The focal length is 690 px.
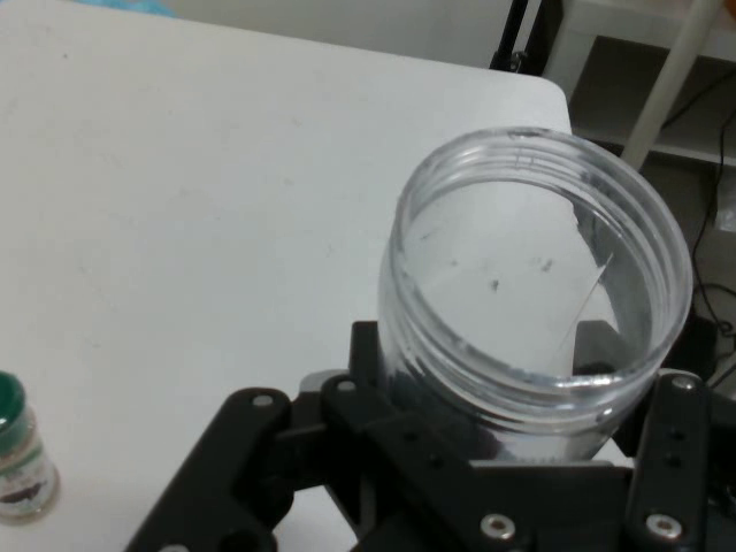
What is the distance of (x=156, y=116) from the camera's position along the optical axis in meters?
0.63

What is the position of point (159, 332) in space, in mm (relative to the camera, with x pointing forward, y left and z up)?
(484, 145, -40)

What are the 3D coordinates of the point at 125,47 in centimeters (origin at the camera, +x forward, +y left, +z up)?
(68.9, 23.8, 22.4)

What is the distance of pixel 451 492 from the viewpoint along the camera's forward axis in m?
0.10

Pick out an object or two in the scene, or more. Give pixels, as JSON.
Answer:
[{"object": "jar", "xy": [541, 289]}]

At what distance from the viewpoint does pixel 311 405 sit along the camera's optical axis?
150 millimetres

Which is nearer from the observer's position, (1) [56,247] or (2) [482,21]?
(1) [56,247]

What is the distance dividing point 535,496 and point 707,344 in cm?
121.9

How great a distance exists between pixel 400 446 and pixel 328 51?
2.197 ft

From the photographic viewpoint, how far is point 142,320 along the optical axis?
0.49 metres

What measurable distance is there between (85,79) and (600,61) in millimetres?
1045

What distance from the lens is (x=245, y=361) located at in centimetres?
47.7

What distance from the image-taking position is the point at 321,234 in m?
0.56

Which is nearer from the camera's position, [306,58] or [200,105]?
[200,105]

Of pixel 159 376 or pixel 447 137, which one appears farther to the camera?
pixel 447 137

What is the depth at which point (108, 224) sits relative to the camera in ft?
1.78

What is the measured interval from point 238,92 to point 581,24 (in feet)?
2.09

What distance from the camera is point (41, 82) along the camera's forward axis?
64.2 centimetres
